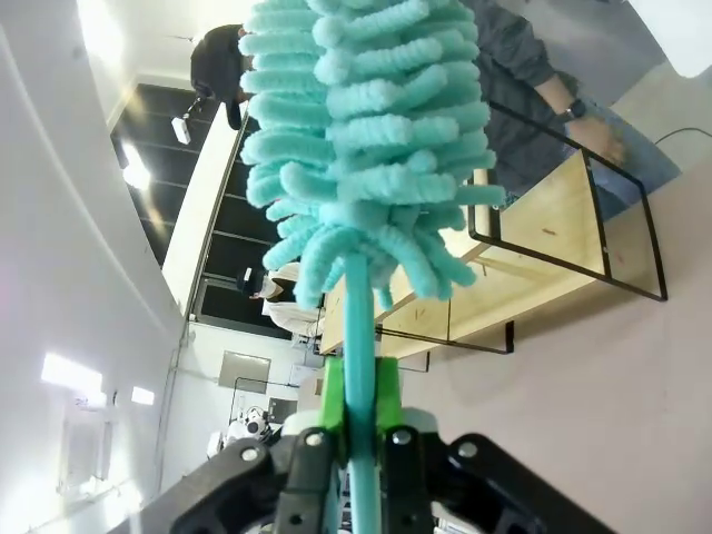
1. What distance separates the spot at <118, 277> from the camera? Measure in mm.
Approx. 3142 mm
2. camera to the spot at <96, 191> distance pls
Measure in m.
Approx. 2.379 m
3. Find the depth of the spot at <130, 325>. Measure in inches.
Approx. 143.3 in
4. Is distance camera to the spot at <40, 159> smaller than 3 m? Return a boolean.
True
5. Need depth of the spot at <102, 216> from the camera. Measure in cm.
Approx. 256.9 cm
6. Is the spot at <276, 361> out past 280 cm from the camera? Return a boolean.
True
